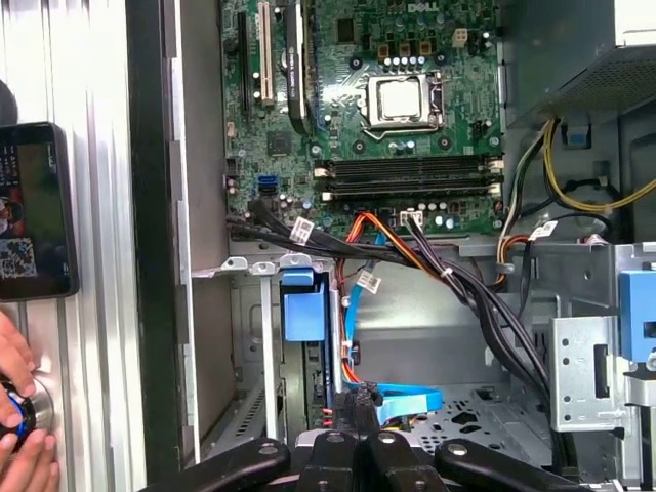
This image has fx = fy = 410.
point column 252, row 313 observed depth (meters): 0.380
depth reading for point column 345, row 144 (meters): 0.360
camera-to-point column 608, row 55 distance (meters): 0.224
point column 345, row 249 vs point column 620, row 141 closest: point column 345, row 249
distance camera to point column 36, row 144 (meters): 0.379
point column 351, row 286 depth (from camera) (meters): 0.341
